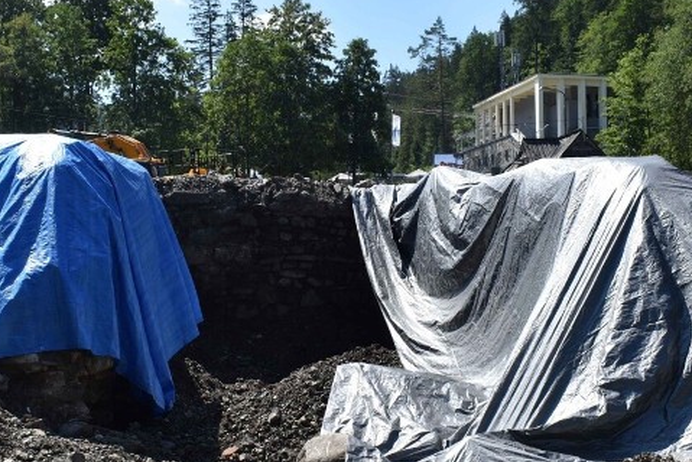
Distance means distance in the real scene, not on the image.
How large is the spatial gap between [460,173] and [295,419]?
10.6ft

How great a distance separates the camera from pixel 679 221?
7.04 metres

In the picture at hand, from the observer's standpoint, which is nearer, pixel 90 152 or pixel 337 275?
pixel 90 152

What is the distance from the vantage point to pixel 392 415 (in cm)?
706

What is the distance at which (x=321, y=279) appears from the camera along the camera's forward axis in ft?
37.5

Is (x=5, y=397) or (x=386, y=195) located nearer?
(x=5, y=397)

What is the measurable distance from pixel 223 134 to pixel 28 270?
87.3 ft

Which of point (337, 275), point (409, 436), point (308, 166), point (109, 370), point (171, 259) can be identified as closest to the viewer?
point (409, 436)

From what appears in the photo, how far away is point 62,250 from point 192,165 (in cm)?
2560

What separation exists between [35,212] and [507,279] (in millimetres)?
3838

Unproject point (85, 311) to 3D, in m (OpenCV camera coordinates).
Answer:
(-2.01, 0.62, 7.67)

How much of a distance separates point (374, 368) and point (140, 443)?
187cm

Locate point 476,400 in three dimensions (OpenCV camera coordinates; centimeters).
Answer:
(93, 122, 717)

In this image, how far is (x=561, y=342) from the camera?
687 cm

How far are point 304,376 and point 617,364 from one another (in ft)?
9.88

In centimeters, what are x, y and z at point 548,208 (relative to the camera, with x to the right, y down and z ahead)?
(161, -17, 806)

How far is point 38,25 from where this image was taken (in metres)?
39.1

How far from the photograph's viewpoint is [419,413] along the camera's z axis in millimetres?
7023

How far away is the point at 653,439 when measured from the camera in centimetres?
618

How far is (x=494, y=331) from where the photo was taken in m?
8.02

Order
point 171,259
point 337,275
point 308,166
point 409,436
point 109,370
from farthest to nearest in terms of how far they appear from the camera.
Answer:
point 308,166, point 337,275, point 171,259, point 109,370, point 409,436

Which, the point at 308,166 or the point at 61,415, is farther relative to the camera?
the point at 308,166

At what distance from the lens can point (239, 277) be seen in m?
11.4
